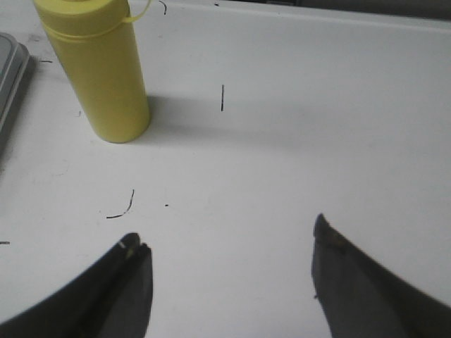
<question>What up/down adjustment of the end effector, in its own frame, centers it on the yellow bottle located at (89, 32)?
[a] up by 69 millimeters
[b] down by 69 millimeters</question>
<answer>a</answer>
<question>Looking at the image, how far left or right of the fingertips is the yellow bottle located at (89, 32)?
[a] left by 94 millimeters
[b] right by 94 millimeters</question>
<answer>a</answer>
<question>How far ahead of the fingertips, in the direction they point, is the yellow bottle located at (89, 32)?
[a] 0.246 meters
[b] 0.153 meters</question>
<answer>b</answer>
